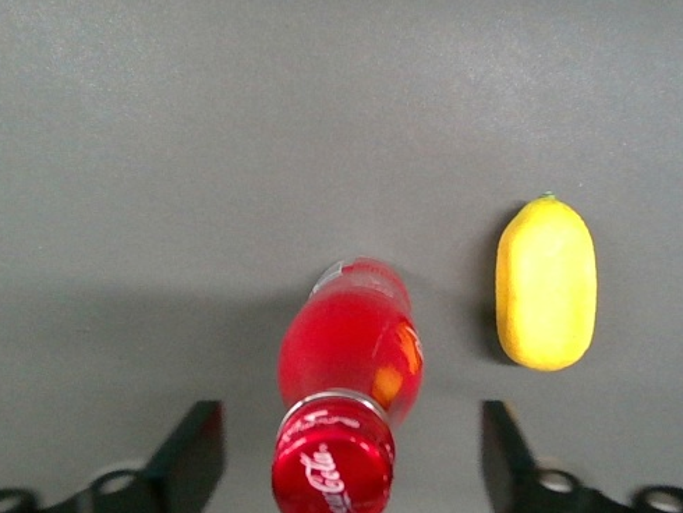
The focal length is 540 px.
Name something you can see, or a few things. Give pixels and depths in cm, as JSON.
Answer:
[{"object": "coke bottle", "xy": [340, 391], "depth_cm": 13.3}]

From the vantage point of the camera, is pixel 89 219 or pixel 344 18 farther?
pixel 89 219

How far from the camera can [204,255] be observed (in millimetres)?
302

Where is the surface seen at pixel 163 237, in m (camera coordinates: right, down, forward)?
(-0.097, -0.011, 0.302)

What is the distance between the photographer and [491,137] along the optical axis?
0.28 metres

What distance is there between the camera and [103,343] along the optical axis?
0.31 m

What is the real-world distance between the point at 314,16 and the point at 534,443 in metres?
0.27

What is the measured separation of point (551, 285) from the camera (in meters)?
0.25

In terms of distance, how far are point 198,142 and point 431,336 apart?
0.546 feet

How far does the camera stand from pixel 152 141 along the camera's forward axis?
0.30 m

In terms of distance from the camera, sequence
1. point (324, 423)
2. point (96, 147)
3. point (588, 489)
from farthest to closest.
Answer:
point (96, 147)
point (324, 423)
point (588, 489)

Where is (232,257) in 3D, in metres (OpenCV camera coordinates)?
(-0.060, 0.000, 0.301)

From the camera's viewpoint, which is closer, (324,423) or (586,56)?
(324,423)

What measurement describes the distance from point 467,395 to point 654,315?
0.377 ft

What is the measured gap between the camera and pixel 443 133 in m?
0.29

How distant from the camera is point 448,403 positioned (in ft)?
1.00

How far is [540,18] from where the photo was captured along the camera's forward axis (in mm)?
276

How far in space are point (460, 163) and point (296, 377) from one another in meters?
0.17
